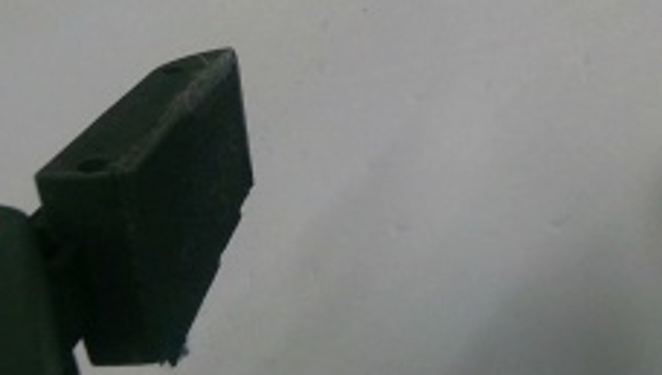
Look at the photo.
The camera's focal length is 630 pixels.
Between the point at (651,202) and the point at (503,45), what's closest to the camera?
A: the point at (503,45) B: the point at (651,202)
B
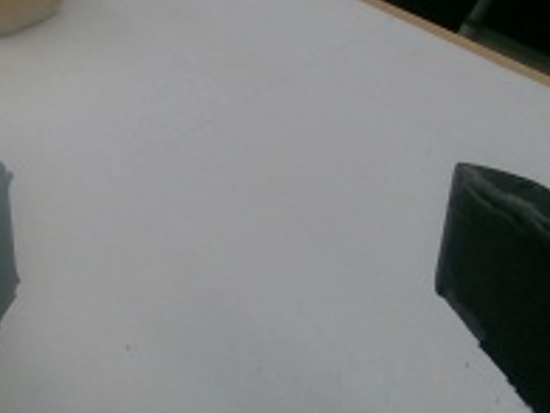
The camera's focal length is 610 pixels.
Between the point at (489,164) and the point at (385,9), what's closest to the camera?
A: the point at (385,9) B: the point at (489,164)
B
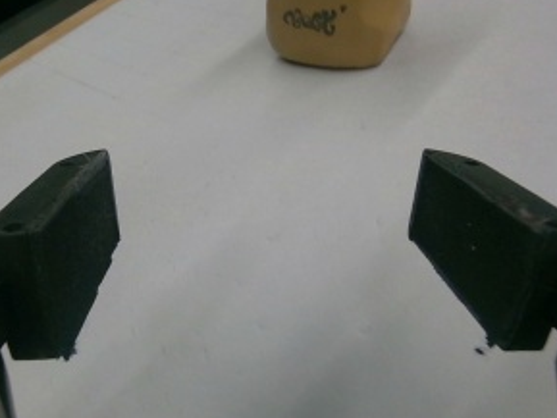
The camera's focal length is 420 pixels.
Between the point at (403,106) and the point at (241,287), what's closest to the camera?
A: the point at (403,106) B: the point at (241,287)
B
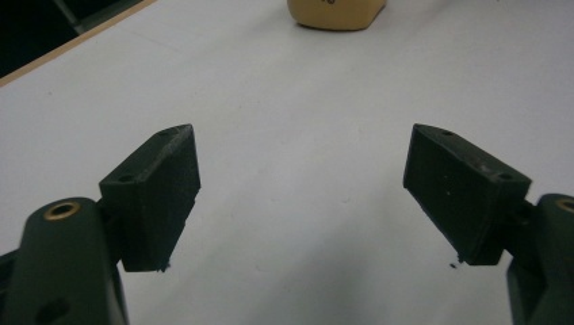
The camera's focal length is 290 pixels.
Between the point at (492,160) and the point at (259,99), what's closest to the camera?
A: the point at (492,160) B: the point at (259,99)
A
